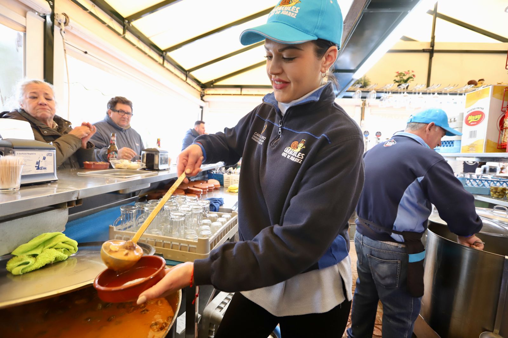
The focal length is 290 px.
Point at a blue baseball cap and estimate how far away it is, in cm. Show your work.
Location: (435, 118)
Edge pixels: (411, 115), (462, 133)
Size in the image = √((462 − 411)² + (133 − 115)²) = 54 px
True size ≈ 26.9 cm
Depth = focal length × true size ÷ size in the image = 290 × 26.9 ÷ 54 = 144.5 cm
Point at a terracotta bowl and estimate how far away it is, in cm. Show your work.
Location: (129, 280)
Edge pixels: (97, 294), (165, 265)
Size in the image = √((165 − 97)² + (294 − 265)²) = 74 px
True size ≈ 16.3 cm
Depth = focal length × true size ÷ size in the image = 290 × 16.3 ÷ 74 = 63.9 cm
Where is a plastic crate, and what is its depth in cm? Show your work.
Location: (183, 244)
Edge pixels: (109, 238), (234, 234)
Size in the image = √((234 − 109)² + (238 − 234)²) = 125 px
True size ≈ 43.8 cm
Depth = focal length × true size ÷ size in the image = 290 × 43.8 ÷ 125 = 101.6 cm
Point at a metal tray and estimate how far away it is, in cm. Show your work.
Location: (118, 173)
Edge pixels: (77, 173), (156, 173)
Size in the image = 156 − 77 = 79 px
True size ≈ 36.6 cm
Depth = focal length × true size ÷ size in the image = 290 × 36.6 ÷ 79 = 134.4 cm
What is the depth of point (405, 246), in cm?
132.2
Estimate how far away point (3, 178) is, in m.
0.783
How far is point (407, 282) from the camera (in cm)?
129.0
